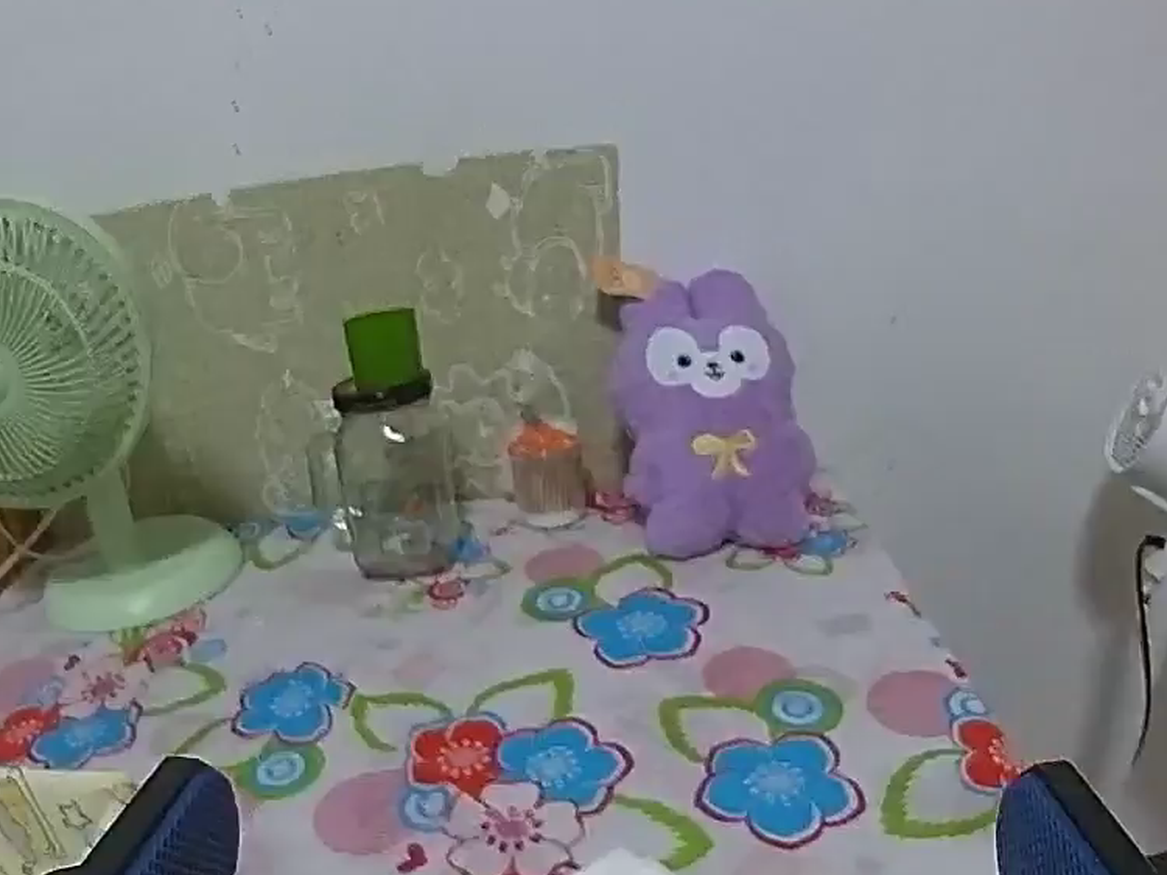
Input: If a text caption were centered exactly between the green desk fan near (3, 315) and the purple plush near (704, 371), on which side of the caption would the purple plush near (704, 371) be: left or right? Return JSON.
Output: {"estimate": "right"}
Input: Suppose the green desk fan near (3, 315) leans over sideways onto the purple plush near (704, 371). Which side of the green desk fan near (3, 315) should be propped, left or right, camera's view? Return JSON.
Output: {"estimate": "right"}
